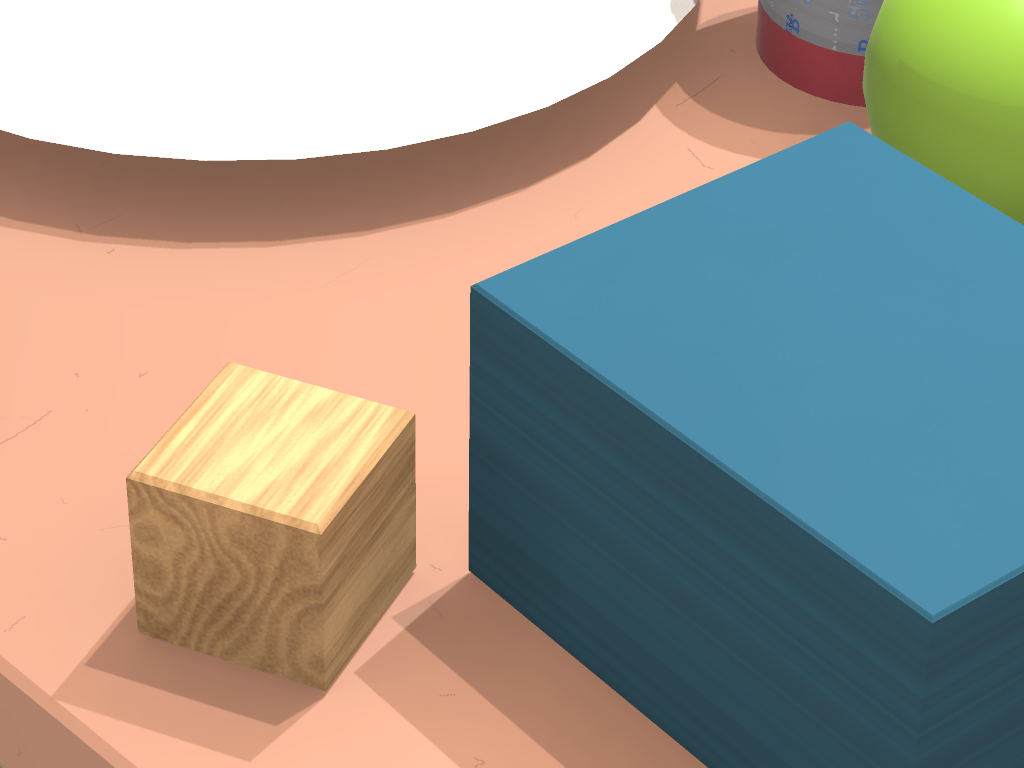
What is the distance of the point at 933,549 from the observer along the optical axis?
0.529 meters

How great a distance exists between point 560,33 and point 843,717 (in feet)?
0.980

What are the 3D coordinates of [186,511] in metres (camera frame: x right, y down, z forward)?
(-0.063, 0.025, 0.592)

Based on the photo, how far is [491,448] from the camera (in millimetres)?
610

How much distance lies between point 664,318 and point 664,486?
3.7 centimetres

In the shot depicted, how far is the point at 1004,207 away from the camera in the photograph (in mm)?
707

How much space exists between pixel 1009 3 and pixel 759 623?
202 mm

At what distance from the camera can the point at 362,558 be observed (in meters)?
0.605

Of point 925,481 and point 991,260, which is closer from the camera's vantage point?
point 925,481

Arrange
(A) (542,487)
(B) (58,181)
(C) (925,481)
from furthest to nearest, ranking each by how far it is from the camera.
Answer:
(B) (58,181) > (A) (542,487) > (C) (925,481)

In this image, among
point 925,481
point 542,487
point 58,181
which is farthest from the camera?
point 58,181

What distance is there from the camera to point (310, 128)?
0.755 m

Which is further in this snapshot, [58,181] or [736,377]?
[58,181]

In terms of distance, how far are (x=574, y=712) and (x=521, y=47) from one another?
9.76 inches

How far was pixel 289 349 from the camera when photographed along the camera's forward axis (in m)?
0.700

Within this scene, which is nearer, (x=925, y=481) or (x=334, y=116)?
(x=925, y=481)

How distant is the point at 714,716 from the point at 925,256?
0.332 ft

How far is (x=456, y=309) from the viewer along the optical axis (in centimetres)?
71.4

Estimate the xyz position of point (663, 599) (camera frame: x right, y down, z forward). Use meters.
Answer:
(0.029, 0.041, 0.579)

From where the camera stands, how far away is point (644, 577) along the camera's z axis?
0.582 m

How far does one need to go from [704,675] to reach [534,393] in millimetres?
63

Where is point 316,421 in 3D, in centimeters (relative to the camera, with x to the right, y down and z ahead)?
(-3.9, 0.7, 60.7)

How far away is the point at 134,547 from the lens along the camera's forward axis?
604 millimetres
